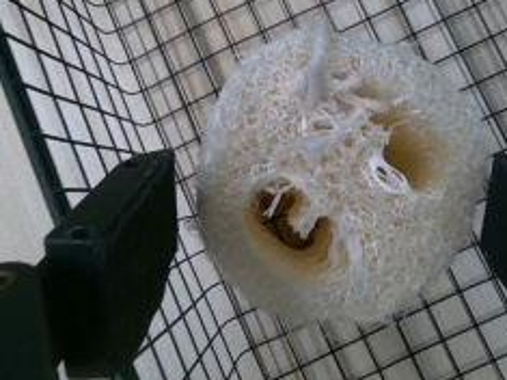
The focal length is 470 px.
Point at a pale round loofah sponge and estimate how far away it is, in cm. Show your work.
Pixel: (346, 150)
Opposite edges: (294, 323), (378, 46)
Apparent size = sqrt((378 - 294)**2 + (323 - 46)**2) = 289 px
Real size ~ 5.0 cm
Distance = focal length * real size / apparent size = 470 * 5.0 / 289 = 8.1 cm
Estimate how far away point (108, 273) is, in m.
0.07
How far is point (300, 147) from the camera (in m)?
0.08
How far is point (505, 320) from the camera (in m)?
0.17
